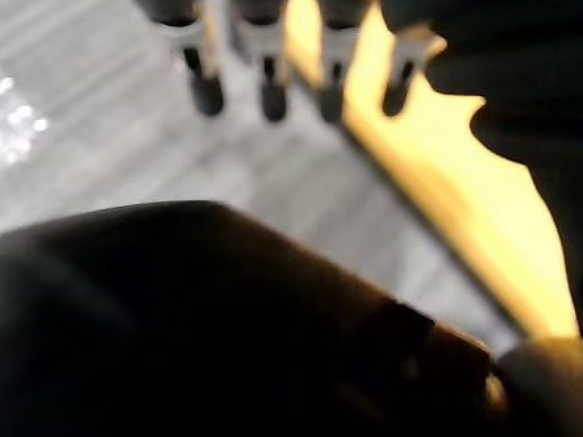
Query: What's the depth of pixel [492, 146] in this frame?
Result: about 0.086 meters
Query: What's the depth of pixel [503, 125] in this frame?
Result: about 0.078 meters
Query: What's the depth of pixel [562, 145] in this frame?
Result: about 0.067 meters
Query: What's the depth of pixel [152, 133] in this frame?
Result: about 0.533 meters
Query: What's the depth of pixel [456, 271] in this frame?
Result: about 0.571 meters
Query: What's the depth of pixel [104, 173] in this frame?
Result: about 0.517 meters
